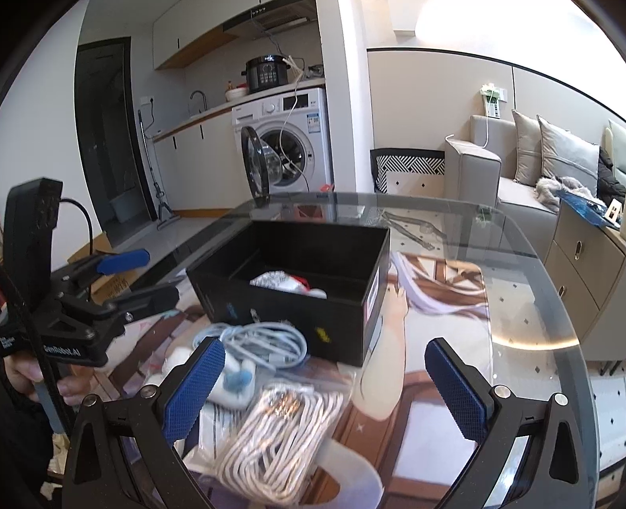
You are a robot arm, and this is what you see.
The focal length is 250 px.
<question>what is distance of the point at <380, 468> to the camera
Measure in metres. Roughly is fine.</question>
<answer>The point at <380, 468> sits about 0.11 metres away.</answer>
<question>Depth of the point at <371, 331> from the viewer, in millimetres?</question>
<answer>That's 201 millimetres.</answer>
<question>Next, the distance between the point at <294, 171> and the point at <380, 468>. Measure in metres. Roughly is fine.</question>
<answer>roughly 1.40 metres</answer>
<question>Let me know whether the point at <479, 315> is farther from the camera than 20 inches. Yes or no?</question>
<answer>No</answer>
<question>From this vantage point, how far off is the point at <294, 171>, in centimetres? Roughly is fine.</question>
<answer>It's roughly 136 centimetres from the lens.</answer>
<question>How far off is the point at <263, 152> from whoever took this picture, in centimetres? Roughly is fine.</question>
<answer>Roughly 111 centimetres from the viewpoint.</answer>
